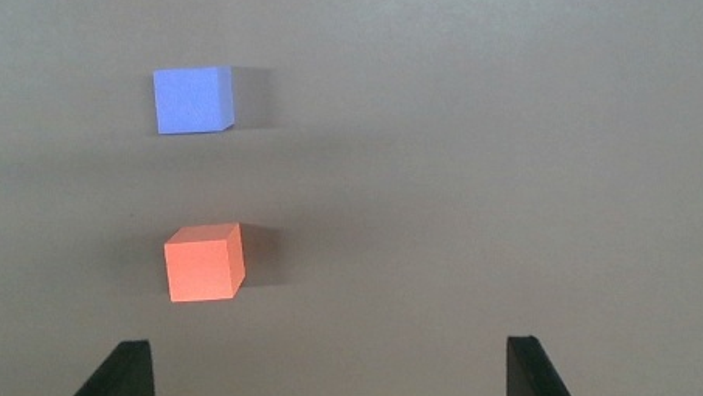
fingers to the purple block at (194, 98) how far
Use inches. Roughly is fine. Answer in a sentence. The gap from the gripper tips to the purple block at (194, 98) is around 17in.
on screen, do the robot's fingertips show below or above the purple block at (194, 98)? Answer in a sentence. In the image, the robot's fingertips are below the purple block at (194, 98).
